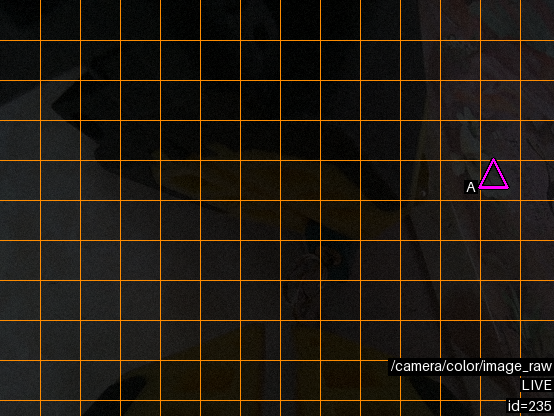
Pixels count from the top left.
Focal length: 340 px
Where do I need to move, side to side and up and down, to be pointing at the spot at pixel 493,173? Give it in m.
0.076 metres right; 0.032 metres up
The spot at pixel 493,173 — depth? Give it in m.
0.120 metres
